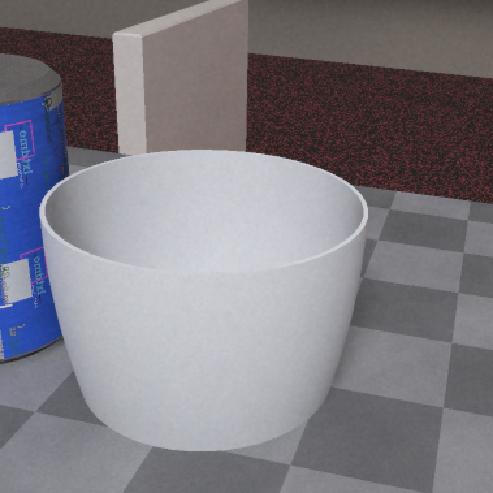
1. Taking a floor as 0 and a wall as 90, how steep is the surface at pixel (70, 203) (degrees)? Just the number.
89
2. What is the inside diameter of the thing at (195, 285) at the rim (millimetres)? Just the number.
113
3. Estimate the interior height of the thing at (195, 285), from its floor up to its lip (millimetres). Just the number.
71
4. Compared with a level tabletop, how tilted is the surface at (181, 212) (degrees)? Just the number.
86
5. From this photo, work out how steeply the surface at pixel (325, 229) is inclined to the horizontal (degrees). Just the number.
86
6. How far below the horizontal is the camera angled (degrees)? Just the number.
26
